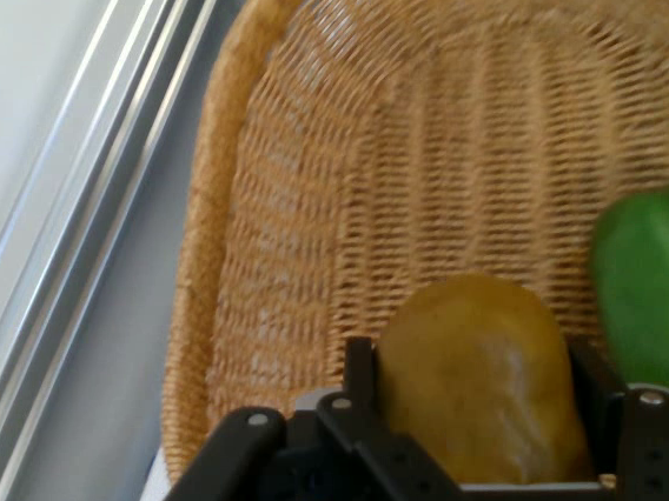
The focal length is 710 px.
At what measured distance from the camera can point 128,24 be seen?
0.515m

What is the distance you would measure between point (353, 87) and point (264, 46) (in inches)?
2.19

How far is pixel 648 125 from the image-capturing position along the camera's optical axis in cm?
32.8

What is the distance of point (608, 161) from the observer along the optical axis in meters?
0.328

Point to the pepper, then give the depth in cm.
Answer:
(657, 291), 24.6 cm

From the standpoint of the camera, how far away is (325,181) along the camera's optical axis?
362mm

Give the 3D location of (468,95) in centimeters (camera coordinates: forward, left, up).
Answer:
(36.4, -6.8, 7.9)

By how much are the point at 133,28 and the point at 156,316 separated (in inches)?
8.27

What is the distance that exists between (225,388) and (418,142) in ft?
0.510

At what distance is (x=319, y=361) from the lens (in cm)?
33.4

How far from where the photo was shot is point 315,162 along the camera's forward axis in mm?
364

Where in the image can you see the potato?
(483,381)

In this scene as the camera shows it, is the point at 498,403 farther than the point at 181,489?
Yes

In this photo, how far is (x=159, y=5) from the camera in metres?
0.514

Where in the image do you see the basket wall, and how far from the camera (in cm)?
(345,167), 36.5 cm

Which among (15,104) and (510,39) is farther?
(15,104)

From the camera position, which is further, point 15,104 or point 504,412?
point 15,104

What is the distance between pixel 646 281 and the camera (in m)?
0.249

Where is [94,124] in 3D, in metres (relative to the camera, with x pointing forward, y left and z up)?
(0.490, 0.164, 0.087)

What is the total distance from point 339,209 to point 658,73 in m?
0.162
